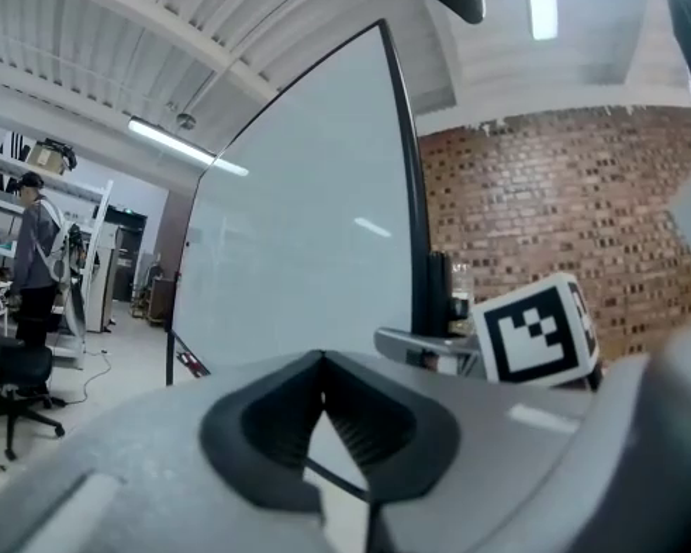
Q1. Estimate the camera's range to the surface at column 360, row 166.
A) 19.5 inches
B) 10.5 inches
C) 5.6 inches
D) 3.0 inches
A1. B

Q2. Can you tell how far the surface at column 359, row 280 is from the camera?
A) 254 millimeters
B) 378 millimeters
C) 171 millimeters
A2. A

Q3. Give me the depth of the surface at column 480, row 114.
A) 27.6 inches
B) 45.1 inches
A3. B

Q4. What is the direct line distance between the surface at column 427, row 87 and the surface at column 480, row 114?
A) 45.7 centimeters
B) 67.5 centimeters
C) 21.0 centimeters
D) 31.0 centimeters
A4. A

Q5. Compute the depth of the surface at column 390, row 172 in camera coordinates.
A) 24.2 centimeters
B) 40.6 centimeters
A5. A

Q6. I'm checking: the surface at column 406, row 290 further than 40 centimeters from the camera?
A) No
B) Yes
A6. A

